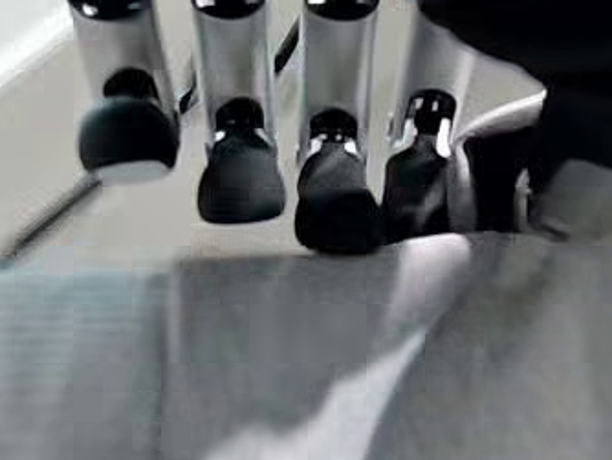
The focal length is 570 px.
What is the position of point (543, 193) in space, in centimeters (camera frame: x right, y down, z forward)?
(3.8, -0.6, 9.2)

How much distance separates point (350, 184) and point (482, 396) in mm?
64

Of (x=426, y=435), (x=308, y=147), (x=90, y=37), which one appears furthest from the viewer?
(x=308, y=147)

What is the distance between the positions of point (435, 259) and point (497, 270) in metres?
0.011

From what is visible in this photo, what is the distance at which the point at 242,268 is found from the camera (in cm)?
11.3

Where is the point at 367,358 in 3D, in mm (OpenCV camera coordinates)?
(11, 22, 97)

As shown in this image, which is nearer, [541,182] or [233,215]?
[541,182]

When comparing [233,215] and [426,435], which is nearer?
[426,435]

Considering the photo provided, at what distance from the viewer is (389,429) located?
90mm

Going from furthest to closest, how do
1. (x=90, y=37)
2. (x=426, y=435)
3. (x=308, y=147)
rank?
(x=308, y=147), (x=90, y=37), (x=426, y=435)

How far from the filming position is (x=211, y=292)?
0.108 meters

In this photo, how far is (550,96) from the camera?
78 millimetres

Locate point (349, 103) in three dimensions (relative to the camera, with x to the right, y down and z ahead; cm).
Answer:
(1.2, -3.4, 15.8)

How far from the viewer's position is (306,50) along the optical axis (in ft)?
0.505

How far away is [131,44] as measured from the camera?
0.126m

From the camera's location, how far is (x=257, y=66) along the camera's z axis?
149mm

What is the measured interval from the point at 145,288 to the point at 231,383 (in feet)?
0.089

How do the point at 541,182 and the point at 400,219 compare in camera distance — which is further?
the point at 400,219

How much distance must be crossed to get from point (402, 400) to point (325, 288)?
25 mm

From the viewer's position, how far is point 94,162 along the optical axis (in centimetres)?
10.9

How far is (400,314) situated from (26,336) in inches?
2.61

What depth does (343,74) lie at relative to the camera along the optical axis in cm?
15.2

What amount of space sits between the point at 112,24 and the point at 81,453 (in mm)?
84
